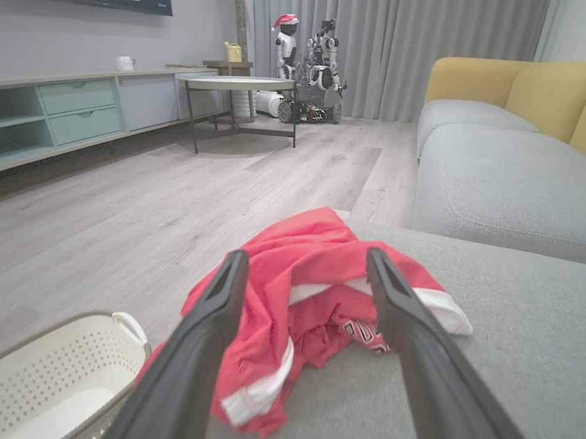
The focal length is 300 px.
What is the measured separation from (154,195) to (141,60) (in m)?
1.444

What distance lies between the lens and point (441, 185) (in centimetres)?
74.9

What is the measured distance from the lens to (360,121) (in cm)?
337.5

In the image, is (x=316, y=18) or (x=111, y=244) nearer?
(x=111, y=244)

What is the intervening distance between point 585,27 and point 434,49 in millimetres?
1407

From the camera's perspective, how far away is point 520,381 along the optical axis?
0.220m

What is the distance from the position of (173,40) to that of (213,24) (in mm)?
623

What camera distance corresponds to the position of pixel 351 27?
3.303m

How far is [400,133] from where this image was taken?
2895 millimetres

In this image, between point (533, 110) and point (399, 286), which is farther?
point (533, 110)

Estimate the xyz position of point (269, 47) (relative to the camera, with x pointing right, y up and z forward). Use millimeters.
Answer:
(-283, 2089, 3687)

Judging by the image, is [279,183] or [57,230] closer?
[57,230]

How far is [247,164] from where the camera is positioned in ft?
6.244

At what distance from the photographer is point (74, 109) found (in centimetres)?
160.3

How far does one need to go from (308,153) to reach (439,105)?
0.988 metres

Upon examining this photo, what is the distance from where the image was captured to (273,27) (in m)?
3.416

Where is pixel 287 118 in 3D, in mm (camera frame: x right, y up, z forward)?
(-59, 1072, 3212)
